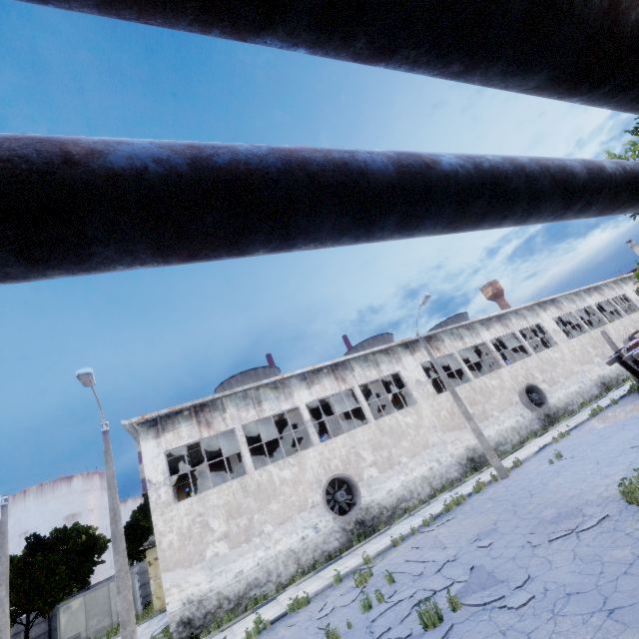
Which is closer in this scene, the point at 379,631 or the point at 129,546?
the point at 379,631

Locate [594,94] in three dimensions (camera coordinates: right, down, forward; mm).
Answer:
(1561, -1278, 1813)

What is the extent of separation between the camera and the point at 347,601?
10.3 meters

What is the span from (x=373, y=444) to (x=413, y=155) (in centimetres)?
2034

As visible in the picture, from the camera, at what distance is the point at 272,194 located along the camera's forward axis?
1561 mm

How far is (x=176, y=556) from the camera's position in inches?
577

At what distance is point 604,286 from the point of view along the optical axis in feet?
127

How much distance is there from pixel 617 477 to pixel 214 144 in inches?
575

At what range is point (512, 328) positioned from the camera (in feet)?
97.7

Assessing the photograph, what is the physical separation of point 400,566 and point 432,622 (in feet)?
15.4

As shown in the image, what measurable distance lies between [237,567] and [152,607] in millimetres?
18376

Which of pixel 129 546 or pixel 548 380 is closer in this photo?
pixel 548 380

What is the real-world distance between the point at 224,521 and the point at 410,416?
12982 millimetres

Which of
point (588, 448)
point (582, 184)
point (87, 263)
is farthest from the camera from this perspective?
point (588, 448)

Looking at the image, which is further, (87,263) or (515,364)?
(515,364)

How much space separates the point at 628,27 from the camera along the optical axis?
1464mm

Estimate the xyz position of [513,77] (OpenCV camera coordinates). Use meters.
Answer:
(0.91, -1.13, 1.49)

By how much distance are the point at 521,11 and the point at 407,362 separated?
24242 mm

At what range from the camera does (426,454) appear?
20.7 metres

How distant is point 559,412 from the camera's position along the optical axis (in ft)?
84.8

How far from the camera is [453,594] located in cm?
797

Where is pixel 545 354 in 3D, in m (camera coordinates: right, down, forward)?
(20.63, 3.23, 29.14)

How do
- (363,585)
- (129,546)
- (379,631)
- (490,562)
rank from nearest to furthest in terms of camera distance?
1. (379,631)
2. (490,562)
3. (363,585)
4. (129,546)
